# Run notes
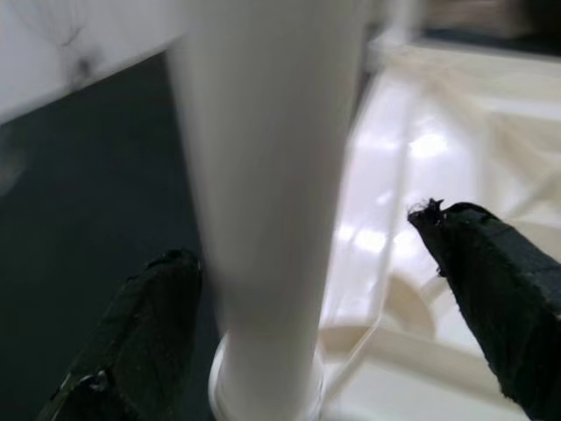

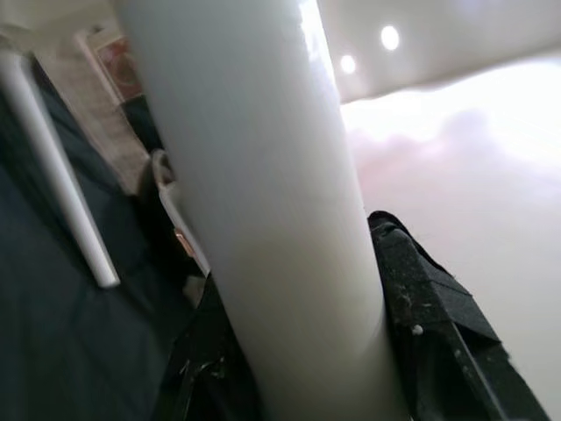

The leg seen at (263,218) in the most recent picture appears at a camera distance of 5.5cm.
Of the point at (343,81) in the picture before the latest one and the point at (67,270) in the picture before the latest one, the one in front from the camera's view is the point at (343,81) in the picture before the latest one.
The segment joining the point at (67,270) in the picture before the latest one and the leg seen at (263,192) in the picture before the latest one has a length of 19.8cm.
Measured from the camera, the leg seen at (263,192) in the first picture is 6.9cm away.
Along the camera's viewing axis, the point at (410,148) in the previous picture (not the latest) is 37.6cm out.
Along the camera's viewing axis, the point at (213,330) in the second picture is 6.3cm out.
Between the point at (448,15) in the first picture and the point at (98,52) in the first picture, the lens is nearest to the point at (98,52) in the first picture.
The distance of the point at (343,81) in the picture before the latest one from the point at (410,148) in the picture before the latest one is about 33.8cm.
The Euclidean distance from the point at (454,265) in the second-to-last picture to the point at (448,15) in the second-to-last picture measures 94.2cm.
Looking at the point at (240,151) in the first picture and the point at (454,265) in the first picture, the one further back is the point at (454,265) in the first picture.
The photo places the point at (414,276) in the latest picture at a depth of 6.5cm.
